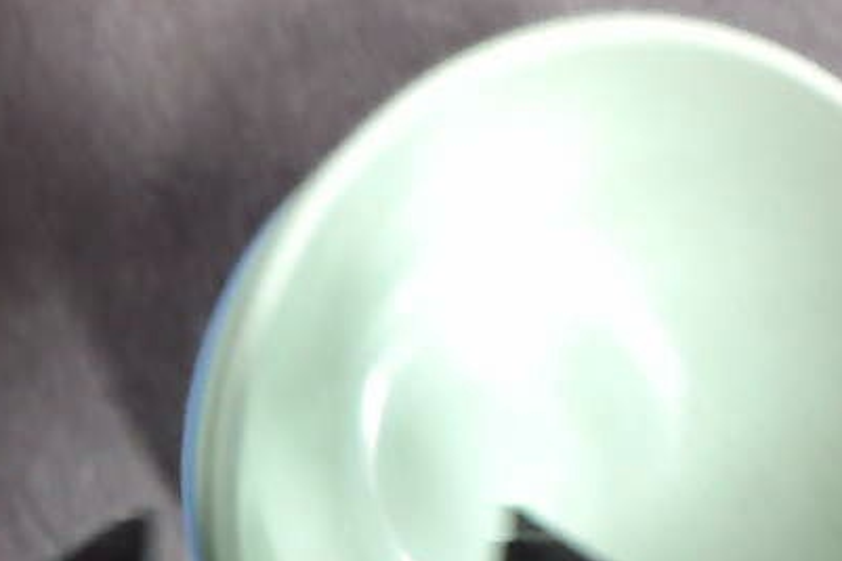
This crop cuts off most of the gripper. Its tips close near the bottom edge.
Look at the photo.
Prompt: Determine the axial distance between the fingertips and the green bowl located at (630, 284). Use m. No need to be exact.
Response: 0.10 metres.

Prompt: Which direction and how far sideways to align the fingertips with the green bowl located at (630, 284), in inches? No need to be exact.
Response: Right 3 inches.

